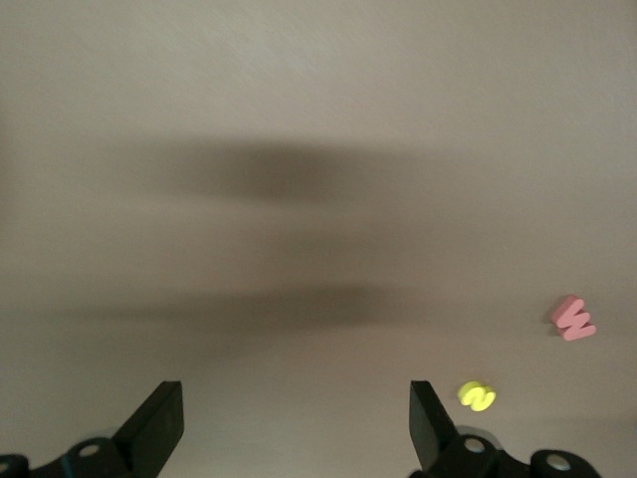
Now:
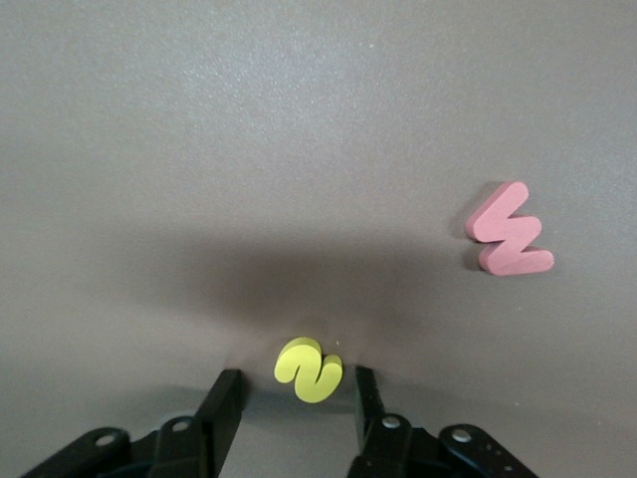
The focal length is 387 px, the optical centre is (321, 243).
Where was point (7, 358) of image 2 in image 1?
[323, 419]
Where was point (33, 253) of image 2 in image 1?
[335, 371]
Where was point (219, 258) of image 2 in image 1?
[428, 355]
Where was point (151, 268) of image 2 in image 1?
[395, 366]
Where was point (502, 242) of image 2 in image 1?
[570, 326]
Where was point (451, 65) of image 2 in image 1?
[543, 247]
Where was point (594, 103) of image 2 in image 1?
[614, 250]
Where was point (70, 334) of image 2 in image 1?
[354, 403]
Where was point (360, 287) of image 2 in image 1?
[498, 353]
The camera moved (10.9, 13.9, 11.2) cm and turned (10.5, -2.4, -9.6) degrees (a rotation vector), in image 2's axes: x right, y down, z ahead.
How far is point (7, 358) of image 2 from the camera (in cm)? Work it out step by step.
Match in image 1: (323, 419)
Lens distortion: small
Without the rotation = (323, 419) rotated by (-10.5, 2.4, 9.6) degrees = (301, 512)
Shift in x = 301 - 7 = 294 px
Pixels from centre = 301 - 321 = -20 px
Depth = (focal length * move right - pixels from centre * move ahead) / shift = (387 * 10.9 - (-20) * 11.2) / 294 = (4218.3 - (-224)) / 294 = 4442.3 / 294 = 15.1 cm
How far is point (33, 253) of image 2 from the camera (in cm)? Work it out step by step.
Match in image 1: (335, 371)
Lens distortion: small
Without the rotation = (335, 371) rotated by (-10.5, 2.4, 9.6) degrees = (323, 458)
Shift in x = 323 - 33 = 290 px
Pixels from centre = 323 - 321 = 2 px
Depth = (focal length * move right - pixels from centre * move ahead) / shift = (387 * 10.9 - 2 * 11.2) / 290 = (4218.3 - 22.4) / 290 = 4195.9 / 290 = 14.5 cm
